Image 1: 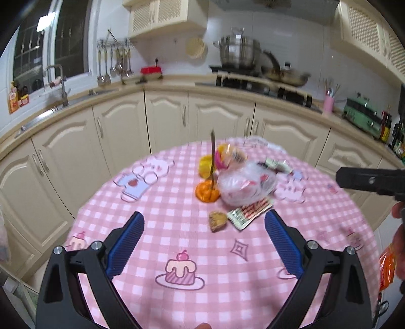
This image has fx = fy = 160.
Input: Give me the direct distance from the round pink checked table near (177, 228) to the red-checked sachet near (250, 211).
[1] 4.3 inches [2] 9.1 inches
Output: 1
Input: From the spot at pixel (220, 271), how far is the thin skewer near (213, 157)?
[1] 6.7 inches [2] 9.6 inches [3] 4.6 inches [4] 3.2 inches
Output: 1
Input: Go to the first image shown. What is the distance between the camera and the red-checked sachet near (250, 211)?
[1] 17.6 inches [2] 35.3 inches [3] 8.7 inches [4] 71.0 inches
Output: 3
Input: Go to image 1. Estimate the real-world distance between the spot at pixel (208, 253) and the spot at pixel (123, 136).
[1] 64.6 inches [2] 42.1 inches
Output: 2
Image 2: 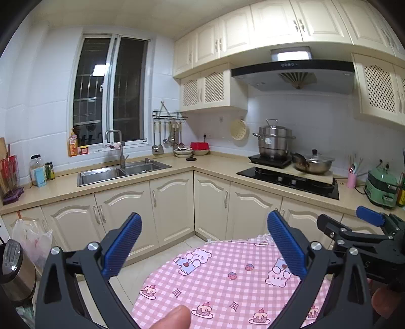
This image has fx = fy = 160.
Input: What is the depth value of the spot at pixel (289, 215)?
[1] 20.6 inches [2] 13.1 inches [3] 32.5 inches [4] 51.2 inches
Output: 3
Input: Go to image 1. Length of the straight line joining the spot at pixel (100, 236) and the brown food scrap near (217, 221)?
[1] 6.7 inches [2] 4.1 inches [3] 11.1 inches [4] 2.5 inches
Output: 1
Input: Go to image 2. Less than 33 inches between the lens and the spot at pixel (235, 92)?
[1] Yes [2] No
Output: 2
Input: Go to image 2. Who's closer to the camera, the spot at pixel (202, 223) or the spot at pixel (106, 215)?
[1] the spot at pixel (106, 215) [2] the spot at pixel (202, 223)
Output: 1
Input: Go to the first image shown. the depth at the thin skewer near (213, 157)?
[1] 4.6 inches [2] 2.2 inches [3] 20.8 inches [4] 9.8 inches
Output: 4
